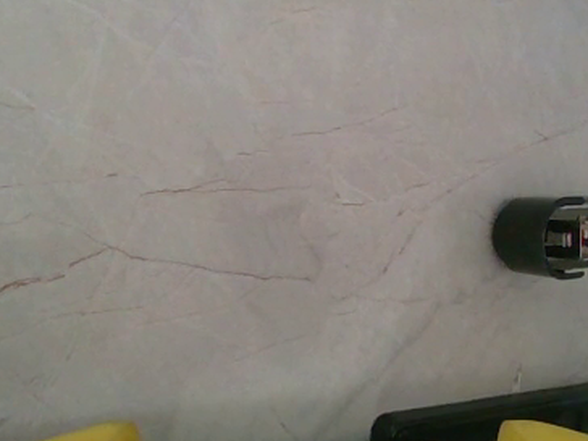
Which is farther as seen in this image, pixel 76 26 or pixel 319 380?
pixel 319 380

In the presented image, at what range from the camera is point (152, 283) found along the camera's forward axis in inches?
6.34

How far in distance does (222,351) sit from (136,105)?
0.068 metres

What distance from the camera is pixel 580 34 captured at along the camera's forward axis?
0.801 ft

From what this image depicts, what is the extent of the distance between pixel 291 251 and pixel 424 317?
58mm

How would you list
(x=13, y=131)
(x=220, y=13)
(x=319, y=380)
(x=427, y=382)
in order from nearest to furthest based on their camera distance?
(x=13, y=131)
(x=220, y=13)
(x=319, y=380)
(x=427, y=382)

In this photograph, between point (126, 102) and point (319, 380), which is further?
point (319, 380)

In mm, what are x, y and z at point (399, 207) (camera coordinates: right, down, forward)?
(34, -4, 202)

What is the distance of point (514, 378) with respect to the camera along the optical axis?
23.8 centimetres

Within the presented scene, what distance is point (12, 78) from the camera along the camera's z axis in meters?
0.141

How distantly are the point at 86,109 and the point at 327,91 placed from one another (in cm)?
6.9

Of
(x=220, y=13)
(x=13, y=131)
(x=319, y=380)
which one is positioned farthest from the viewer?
(x=319, y=380)

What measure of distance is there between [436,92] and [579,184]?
85 mm

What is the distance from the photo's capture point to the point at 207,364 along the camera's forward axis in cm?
17.1

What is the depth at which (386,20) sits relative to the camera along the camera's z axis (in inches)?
7.62

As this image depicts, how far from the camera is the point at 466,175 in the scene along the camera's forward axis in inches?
8.52

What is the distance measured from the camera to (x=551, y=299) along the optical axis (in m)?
0.246

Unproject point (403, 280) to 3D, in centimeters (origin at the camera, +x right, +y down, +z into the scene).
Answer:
(3.5, 1.9, 20.4)

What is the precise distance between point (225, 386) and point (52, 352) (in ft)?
0.155

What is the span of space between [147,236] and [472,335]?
124 mm

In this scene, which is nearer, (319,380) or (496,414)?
(319,380)

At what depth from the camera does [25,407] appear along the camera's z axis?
147 mm

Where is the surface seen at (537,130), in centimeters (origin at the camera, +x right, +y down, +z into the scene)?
(9.1, -3.4, 23.4)
